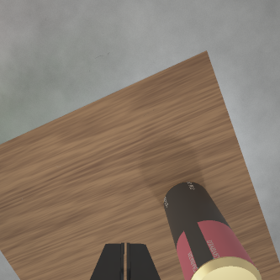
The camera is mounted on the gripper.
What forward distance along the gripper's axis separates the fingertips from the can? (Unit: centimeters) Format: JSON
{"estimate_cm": 8.1}
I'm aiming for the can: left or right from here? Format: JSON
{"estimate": "right"}
